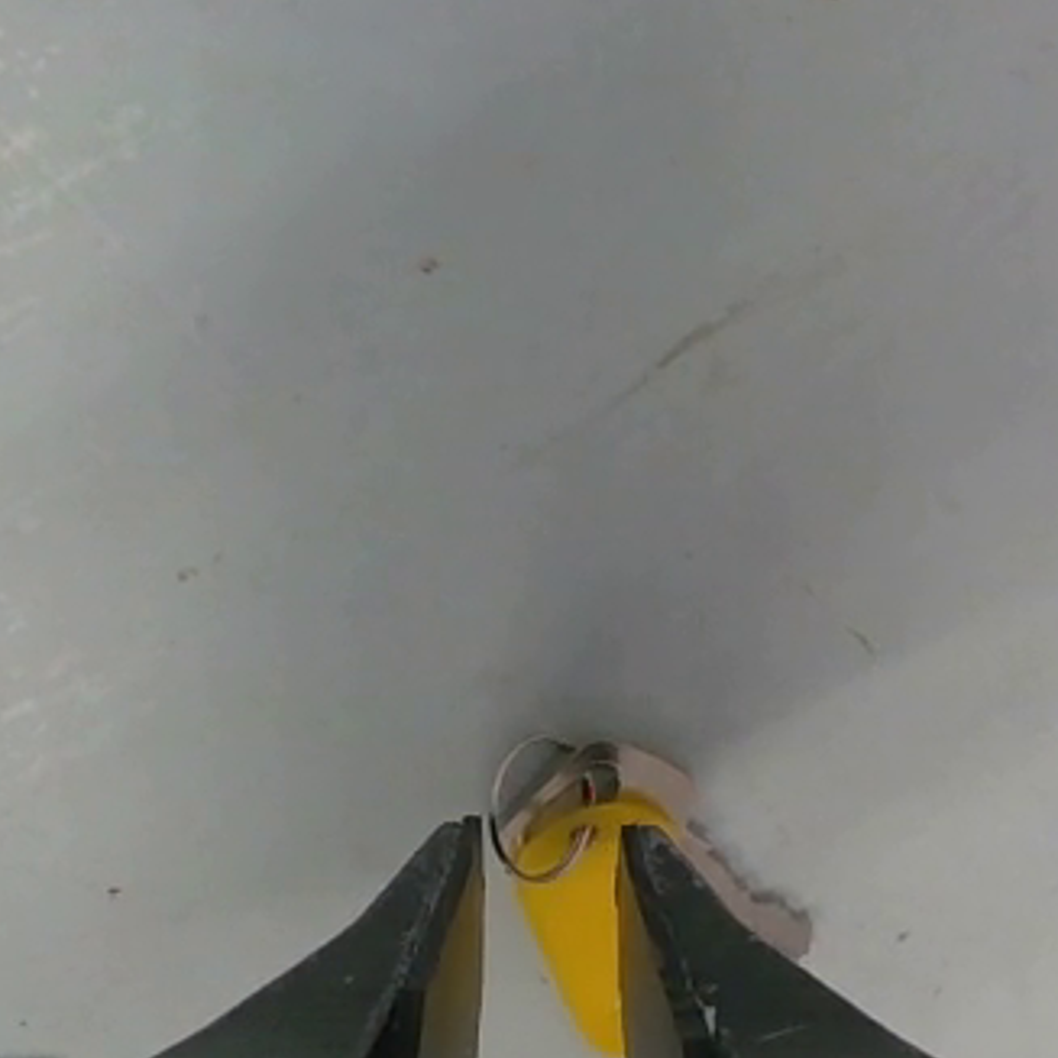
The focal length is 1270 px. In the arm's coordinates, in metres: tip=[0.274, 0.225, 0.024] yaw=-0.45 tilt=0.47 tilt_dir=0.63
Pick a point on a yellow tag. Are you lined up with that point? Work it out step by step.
Yellow tag: at (577, 923)
Where the gripper would land: (543, 835)
Gap right in the image ≈ 0.004 m
Gap up in the image ≈ -0.015 m
Image right, in the arm's axes = (cos(yaw), sin(yaw)) = (cos(-0.45), sin(-0.45)) = (0.900, -0.435)
Image up, in the arm's axes = (-sin(yaw), cos(yaw)) = (0.435, 0.900)
Move = gap right × image right + gap up × image up = 0.004 × (0.900, -0.435) + (-0.015) × (0.435, 0.900) = (-0.003, -0.015) m
Target = tip + move = (0.274, 0.225) + (-0.003, -0.015) = (0.271, 0.210) m
Length of the move = √((-0.003)² + (-0.015)²) = 0.015 m
Lined up (within 0.02 m)? 0.015 < 0.02, so yes
